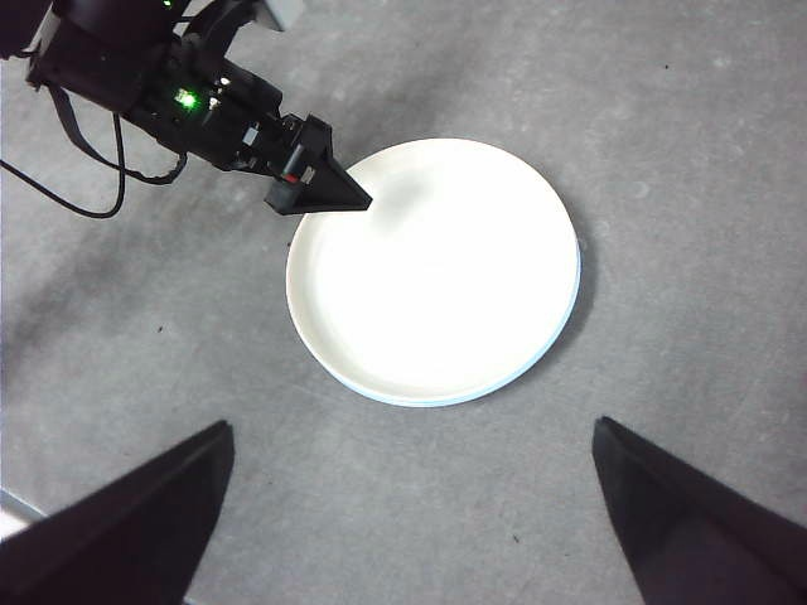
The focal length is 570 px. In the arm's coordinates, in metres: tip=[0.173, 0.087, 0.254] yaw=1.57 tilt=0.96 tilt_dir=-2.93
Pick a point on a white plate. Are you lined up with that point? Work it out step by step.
White plate: pixel (426, 296)
Going straight down, the gripper lands at: (533, 573)
Error right in the picture ≈ -0.056 m
Error up in the picture ≈ 0.179 m
Picture right, in the arm's axes = (cos(yaw), sin(yaw)) = (cos(1.57), sin(1.57)) = (0.001, 1.000)
Picture up, in the arm's axes = (-sin(yaw), cos(yaw)) = (-1.000, 0.001)
Move = error right * picture right + error up * picture up = -0.056 * (0.001, 1.000) + 0.179 * (-1.000, 0.001) = (-0.179, -0.056) m
Goal = tip + move = (0.173, 0.087) + (-0.179, -0.056) = (-0.006, 0.031) m
Length of the move = sqrt((-0.179)^2 + (-0.056)^2) = 0.188 m
Lined up (within 0.02 m)? 0.188 >= 0.02, so no
